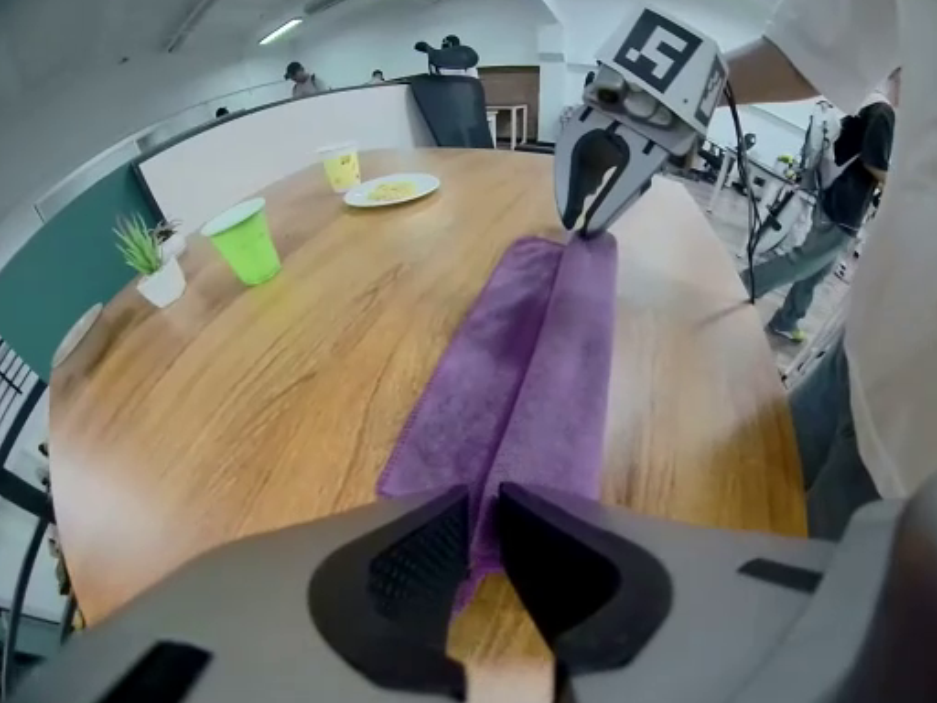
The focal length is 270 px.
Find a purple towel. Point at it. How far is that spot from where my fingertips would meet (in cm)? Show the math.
Where the fingertips would meet: at (500, 478), depth ≈ 11.0 cm
Purple towel: at (511, 403), depth ≈ 16.0 cm
Ahead = object depth − fingertip depth = 16.0 − 11.0 = 5.0 cm
Right of the fingertips ≈ 1.0 cm
Down from the fingertips ≈ -2.3 cm
Straight-line distance = √(ahead² + right² + down²) = √(5.0² + 1.0² + (-2.3)²) = 5.6 cm
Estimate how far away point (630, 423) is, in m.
0.149
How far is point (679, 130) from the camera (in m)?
0.153
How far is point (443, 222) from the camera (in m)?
0.319
